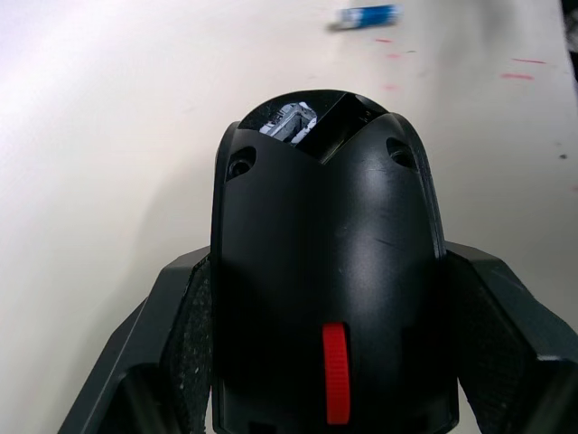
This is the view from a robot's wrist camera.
Is the red scroll wheel at column 335, row 372 set back farther from the camera than the surface at column 270, row 102? no
From the camera's point of view, how much farther is the surface at column 362, row 102 than the surface at column 373, row 240 (millimeters)? Just the number. 27
Let me check the distance from the red scroll wheel at column 335, row 372 to the surface at column 188, row 260. Answer in millimeters. Just the number. 41
how far between the surface at column 422, row 147 and the surface at column 373, row 240
Answer in millimeters. Just the number. 35
The surface at column 188, row 260 vs the surface at column 322, row 99: is the first one nearer the camera? yes
Please tell me whether the surface at column 422, row 147 or the surface at column 479, row 357 is farther from the camera. surface at column 422, row 147
